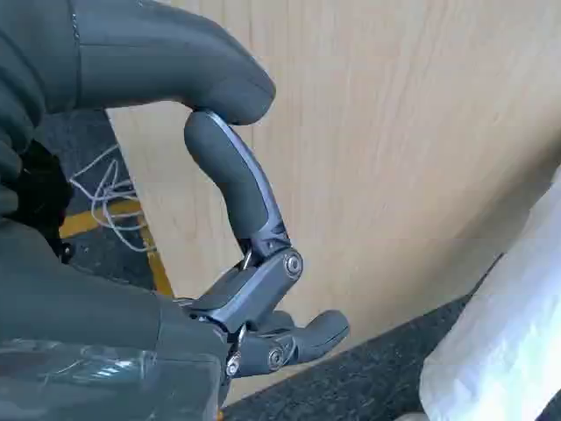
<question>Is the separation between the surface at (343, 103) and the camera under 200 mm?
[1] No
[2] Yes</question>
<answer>1</answer>
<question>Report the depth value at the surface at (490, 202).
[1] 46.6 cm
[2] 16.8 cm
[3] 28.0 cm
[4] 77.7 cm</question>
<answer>1</answer>
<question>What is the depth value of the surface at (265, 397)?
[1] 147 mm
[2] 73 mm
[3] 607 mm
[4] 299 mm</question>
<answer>3</answer>
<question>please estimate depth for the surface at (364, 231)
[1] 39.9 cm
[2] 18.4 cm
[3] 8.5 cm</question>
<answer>1</answer>
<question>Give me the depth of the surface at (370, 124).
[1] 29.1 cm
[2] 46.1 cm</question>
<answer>1</answer>
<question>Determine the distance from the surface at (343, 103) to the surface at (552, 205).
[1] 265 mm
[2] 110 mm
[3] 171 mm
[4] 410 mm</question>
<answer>1</answer>
